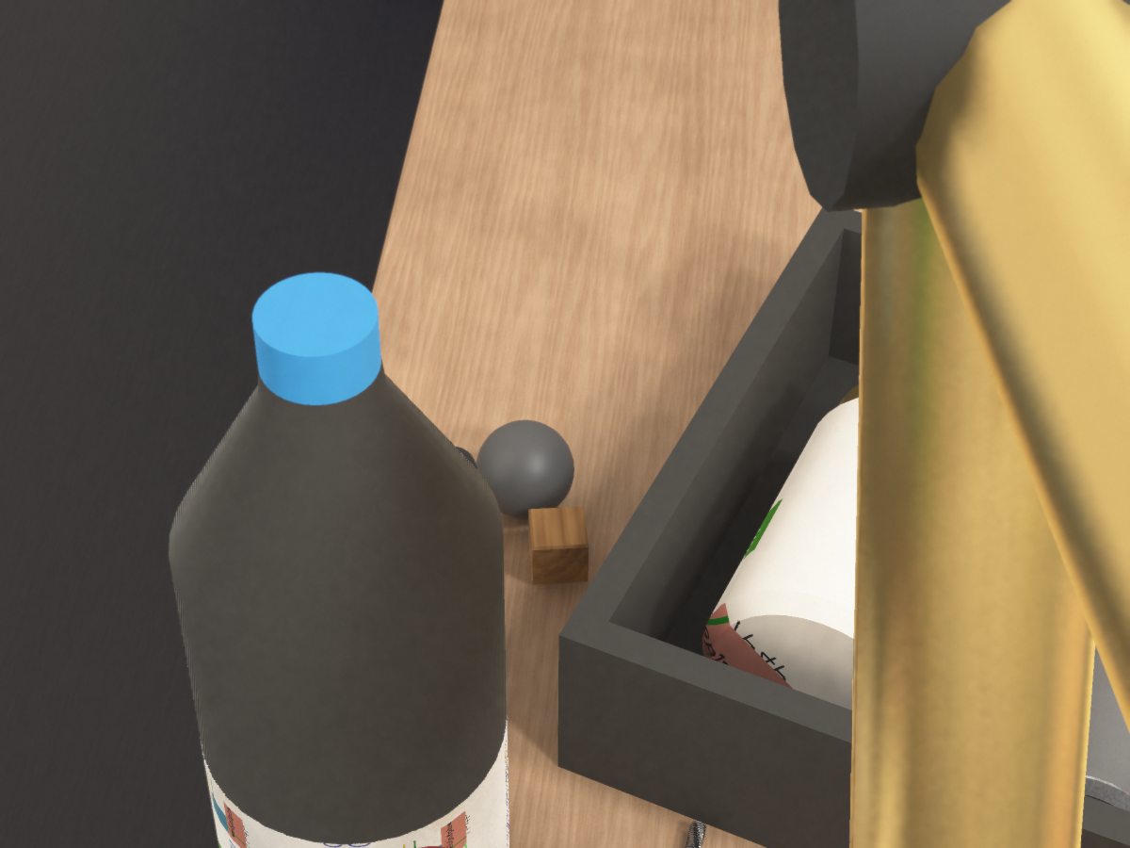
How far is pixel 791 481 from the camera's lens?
833 millimetres

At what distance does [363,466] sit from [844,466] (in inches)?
11.96

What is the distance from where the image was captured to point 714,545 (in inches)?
35.13

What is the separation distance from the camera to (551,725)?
84.1cm

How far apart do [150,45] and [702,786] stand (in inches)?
74.47

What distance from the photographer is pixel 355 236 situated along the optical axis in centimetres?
230.0

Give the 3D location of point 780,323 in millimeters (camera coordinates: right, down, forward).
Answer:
(85, -40, 889)

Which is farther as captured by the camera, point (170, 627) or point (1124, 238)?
point (170, 627)

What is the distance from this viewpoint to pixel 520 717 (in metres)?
0.844

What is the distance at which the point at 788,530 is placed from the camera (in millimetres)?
800

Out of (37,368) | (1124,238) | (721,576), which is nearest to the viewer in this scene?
(1124,238)

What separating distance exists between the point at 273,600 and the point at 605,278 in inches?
18.97

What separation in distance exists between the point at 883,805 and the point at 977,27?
19.4 cm

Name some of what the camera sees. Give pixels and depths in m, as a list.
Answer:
- block (558, 545): 0.876 m
- ball (526, 466): 0.888 m

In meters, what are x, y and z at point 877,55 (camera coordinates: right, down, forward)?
(0.059, -0.070, 0.429)

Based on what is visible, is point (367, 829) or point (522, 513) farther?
point (522, 513)

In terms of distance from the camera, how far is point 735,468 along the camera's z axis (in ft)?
2.906

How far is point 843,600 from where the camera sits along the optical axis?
0.766 metres
